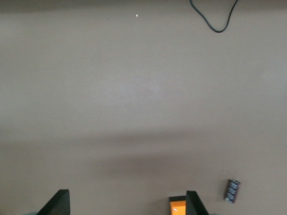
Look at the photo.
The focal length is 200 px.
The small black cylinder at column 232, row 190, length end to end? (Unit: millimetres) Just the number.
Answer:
67
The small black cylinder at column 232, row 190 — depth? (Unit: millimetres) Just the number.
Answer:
562
